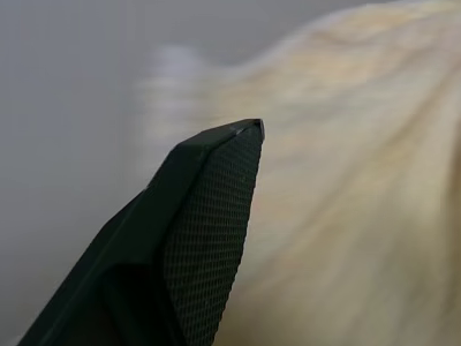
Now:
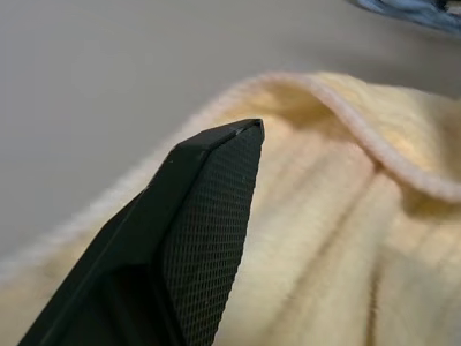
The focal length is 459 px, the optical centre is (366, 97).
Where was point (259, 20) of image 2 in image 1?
out of view
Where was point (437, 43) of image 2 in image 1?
out of view
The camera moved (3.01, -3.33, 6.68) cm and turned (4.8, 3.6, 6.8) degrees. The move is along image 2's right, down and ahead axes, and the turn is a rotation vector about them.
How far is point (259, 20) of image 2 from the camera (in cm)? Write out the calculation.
Same point in image 1: out of view, so can't triangulate
Depth by eye ≈ 39.9 cm
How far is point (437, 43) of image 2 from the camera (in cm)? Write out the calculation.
Same point in image 1: out of view, so can't triangulate
Depth by eye ≈ 45.8 cm
